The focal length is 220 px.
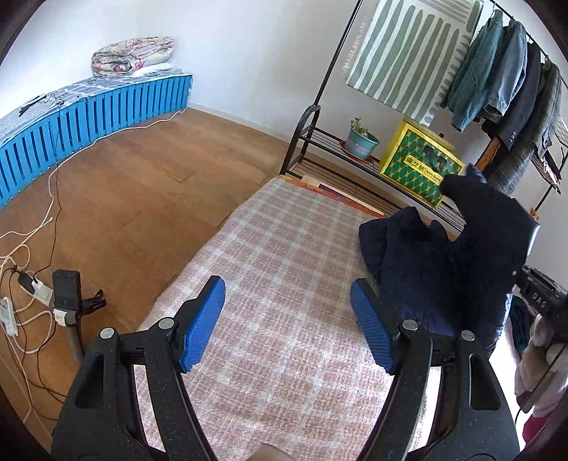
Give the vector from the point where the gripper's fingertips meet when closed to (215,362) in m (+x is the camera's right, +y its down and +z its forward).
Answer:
(-0.081, 0.126, 0.083)

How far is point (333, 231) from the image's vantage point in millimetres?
420

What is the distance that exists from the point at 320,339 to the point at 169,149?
3.654 ft

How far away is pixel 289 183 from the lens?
0.507 meters

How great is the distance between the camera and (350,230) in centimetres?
42.7

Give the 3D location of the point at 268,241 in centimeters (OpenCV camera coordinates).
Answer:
(-2.6, 2.5, 36.9)

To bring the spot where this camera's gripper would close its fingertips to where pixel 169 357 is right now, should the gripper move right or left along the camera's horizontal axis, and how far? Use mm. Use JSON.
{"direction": "left", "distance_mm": 36}

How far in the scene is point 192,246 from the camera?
25.78 inches

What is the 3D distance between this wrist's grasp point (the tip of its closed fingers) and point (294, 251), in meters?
0.238

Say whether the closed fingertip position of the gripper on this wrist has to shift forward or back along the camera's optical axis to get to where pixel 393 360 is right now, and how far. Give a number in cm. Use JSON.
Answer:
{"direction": "back", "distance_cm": 7.0}

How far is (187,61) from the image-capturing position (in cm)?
121.6

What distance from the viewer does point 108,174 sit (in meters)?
0.741

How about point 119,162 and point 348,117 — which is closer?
point 119,162

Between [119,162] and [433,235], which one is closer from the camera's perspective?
[433,235]

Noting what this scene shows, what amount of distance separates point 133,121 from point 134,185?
29.41 inches

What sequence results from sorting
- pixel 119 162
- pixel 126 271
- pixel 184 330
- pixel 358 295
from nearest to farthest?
pixel 184 330 < pixel 358 295 < pixel 126 271 < pixel 119 162

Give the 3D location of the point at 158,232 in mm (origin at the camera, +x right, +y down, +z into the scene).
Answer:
(-419, 21, 645)

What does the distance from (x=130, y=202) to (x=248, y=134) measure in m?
0.898

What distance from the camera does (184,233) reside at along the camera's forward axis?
679 mm

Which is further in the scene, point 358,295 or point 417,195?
point 417,195

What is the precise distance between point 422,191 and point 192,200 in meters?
1.001

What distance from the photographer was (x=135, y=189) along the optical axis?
2.419 ft

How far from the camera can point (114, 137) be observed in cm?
94.9

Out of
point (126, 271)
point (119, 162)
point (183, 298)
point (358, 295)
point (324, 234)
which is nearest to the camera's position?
point (358, 295)

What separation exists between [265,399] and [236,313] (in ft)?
0.393

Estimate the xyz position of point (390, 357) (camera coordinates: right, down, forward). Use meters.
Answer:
(0.038, 0.047, 0.062)

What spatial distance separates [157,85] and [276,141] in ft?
3.163
